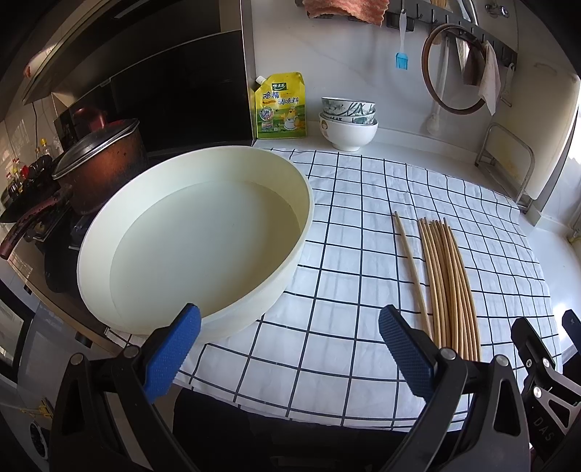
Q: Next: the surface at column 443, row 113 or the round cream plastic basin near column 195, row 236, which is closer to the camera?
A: The round cream plastic basin near column 195, row 236.
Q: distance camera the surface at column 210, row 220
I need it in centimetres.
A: 27.4 cm.
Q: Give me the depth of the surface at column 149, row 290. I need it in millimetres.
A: 206 mm.
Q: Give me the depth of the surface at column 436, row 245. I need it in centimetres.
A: 26.5 cm.
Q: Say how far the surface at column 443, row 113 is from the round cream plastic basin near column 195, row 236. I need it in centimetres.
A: 63.9 cm.
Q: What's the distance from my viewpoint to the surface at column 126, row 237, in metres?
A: 0.262 m.
